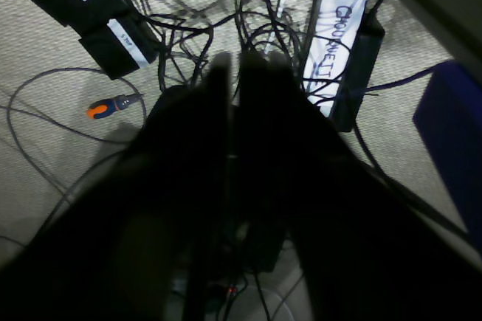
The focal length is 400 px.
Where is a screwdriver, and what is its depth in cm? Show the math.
Position in the image: (108, 106)
Opposite edges: (86, 113), (142, 97)
Apparent size = √((142 − 86)² + (113 − 97)²) = 58 px
Actual size ≈ 12.6 cm
Depth = focal length × actual size / apparent size = 400 × 12.6 / 58 = 86.9 cm
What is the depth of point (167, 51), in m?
0.75
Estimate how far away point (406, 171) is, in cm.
95.7
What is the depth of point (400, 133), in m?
0.91
